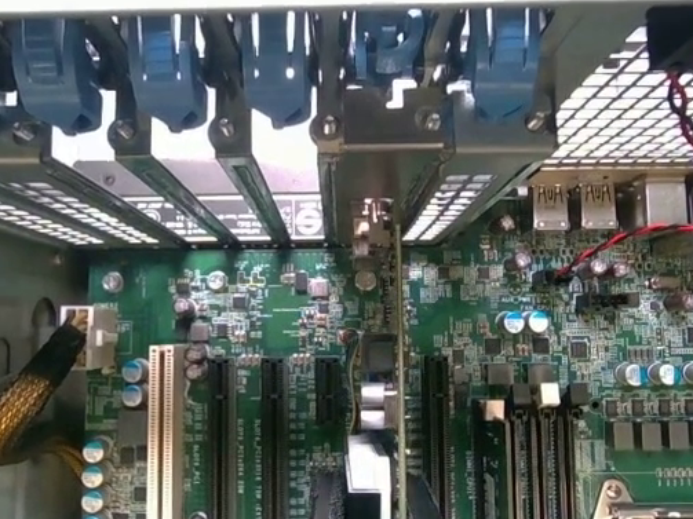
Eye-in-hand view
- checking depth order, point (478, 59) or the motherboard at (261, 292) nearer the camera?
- The closer one is point (478, 59).
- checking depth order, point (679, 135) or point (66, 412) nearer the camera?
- The closer one is point (679, 135).
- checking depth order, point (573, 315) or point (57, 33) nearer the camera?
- The closer one is point (57, 33).
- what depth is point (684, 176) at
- About 7.6 in.
